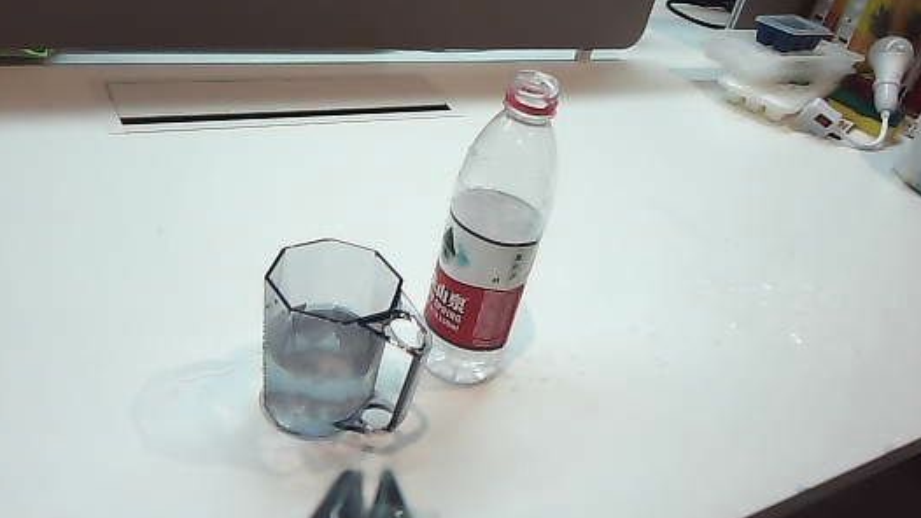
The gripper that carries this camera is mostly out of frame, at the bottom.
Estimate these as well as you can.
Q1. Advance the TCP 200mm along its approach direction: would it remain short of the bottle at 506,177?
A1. yep

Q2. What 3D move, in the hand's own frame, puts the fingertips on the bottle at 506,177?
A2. right by 4cm, down by 15cm, forward by 36cm

